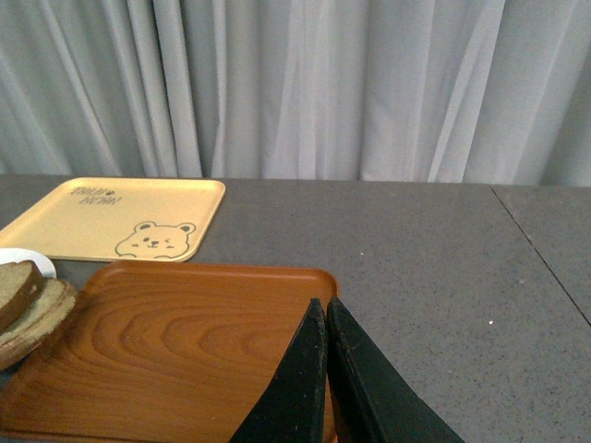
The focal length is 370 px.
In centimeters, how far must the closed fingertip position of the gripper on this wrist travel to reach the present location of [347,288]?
35.9

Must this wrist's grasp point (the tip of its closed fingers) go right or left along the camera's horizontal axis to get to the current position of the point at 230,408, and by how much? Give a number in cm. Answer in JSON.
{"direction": "left", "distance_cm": 6.6}

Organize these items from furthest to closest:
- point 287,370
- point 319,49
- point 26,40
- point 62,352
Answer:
point 26,40, point 319,49, point 62,352, point 287,370

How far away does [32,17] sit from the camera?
0.586 m

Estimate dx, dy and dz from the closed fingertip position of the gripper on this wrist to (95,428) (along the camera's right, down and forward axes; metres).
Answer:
(-0.179, 0.151, 0.211)

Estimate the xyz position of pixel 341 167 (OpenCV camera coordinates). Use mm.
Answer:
(86, -111, 697)

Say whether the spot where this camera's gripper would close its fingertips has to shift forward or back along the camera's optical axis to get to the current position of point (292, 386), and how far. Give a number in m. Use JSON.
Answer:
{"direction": "back", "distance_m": 0.034}

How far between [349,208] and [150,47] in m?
0.410

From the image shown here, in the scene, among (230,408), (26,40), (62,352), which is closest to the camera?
(230,408)

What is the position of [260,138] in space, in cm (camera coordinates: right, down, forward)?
(-6.3, -15.7, 66.5)

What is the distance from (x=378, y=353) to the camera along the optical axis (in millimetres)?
77

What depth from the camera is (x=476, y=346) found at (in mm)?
377

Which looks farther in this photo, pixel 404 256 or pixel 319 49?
pixel 319 49

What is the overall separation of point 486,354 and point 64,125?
0.783 meters

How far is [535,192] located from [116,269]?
693 millimetres

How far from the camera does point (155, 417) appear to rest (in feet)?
1.046

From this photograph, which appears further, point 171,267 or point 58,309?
point 171,267

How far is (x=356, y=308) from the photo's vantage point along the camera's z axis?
0.423 meters

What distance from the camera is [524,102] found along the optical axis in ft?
1.868

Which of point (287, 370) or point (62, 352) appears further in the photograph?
point (62, 352)

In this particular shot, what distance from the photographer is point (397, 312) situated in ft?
1.369

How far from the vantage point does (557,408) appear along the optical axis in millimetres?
321

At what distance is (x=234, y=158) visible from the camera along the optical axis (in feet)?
2.296

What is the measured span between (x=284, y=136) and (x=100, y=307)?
0.390m

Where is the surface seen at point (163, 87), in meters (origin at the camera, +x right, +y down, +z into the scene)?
(-0.225, -0.237, 0.624)

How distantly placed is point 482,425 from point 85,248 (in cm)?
52.9

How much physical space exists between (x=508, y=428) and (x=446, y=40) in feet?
1.620
